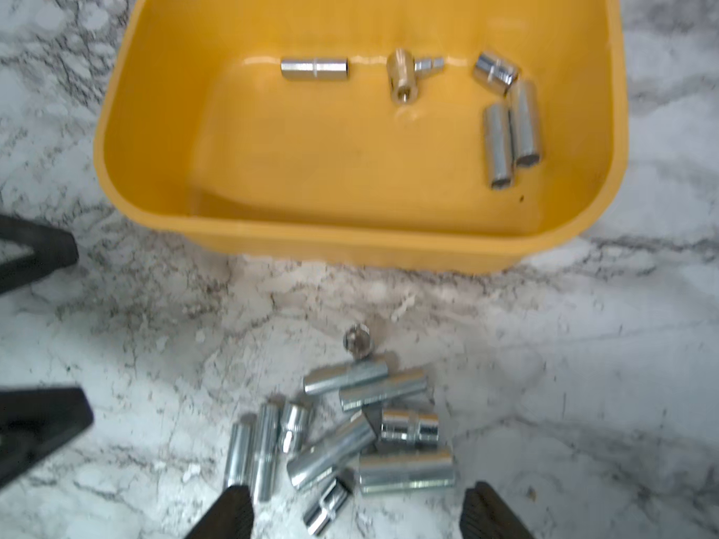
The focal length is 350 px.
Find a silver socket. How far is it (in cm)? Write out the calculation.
Pixel: (409, 382)
Edges: (340, 400), (427, 378)
Size in pixels = √((427 − 340)² + (400 − 378)²) = 90 px
Real size ≈ 4.9 cm
Depth = focal length × real size ÷ size in pixels = 350 × 4.9 ÷ 90 = 19.1 cm
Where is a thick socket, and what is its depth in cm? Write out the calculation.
Pixel: (325, 456)
Edges: (290, 480), (371, 425)
Size in pixels = √((371 − 290)² + (480 − 425)²) = 98 px
Real size ≈ 5.0 cm
Depth = focal length × real size ÷ size in pixels = 350 × 5.0 ÷ 98 = 17.9 cm
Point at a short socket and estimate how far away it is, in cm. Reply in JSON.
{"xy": [399, 62], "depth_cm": 22.6}
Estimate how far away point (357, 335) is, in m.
0.203
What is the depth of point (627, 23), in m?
0.240
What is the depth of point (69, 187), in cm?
25.6
